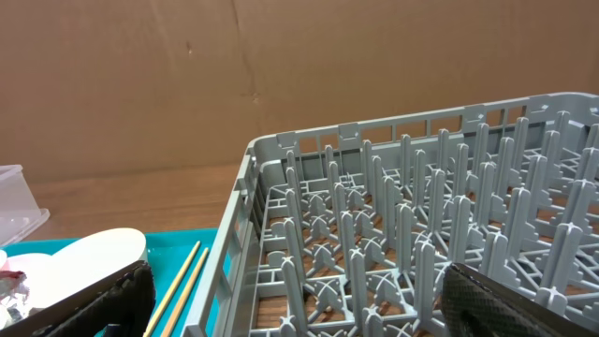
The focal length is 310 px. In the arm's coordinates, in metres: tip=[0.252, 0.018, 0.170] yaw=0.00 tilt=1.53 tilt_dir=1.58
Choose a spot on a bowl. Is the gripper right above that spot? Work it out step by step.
Bowl: at (84, 253)
Going straight down, the gripper lands: below the image
Gap right in the image: about -0.277 m
Gap up in the image: about 0.200 m
Image right, in the arm's axes = (cos(yaw), sin(yaw)) = (cos(0.00), sin(0.00)) = (1.000, 0.000)
Image up, in the arm's axes = (-sin(yaw), cos(yaw)) = (0.000, 1.000)
Move = gap right * image right + gap up * image up = -0.277 * (1.000, 0.000) + 0.200 * (0.000, 1.000) = (-0.277, 0.200) m
New position = tip + move = (0.252, 0.018) + (-0.277, 0.200) = (-0.025, 0.218) m
Length of the move = sqrt((-0.277)^2 + 0.200^2) = 0.342 m
Lined up (within 0.02 m)? 0.342 >= 0.02, so no
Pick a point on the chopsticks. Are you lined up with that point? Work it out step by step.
Chopsticks: at (175, 285)
Going straight down, the gripper lands: below the image
Gap right in the image: about -0.168 m
Gap up in the image: about 0.175 m
Image right, in the arm's axes = (cos(yaw), sin(yaw)) = (cos(0.00), sin(0.00)) = (1.000, 0.000)
Image up, in the arm's axes = (-sin(yaw), cos(yaw)) = (0.000, 1.000)
Move = gap right * image right + gap up * image up = -0.168 * (1.000, 0.000) + 0.175 * (0.000, 1.000) = (-0.168, 0.175) m
New position = tip + move = (0.252, 0.018) + (-0.168, 0.175) = (0.084, 0.193) m
Length of the move = sqrt((-0.168)^2 + 0.175^2) = 0.243 m
Lined up (within 0.02 m)? 0.243 >= 0.02, so no
